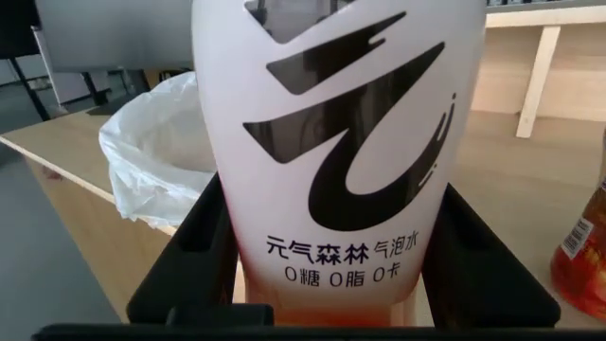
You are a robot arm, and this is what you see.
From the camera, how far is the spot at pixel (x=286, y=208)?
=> 7.1 centimetres.
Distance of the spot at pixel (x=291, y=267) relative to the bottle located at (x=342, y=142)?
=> 3.7 centimetres.
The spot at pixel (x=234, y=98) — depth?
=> 6.2 centimetres.
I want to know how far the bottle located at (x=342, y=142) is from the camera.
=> 6.2 centimetres.
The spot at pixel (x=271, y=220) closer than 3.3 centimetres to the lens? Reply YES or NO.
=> NO.
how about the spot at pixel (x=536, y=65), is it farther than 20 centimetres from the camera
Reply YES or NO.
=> YES.
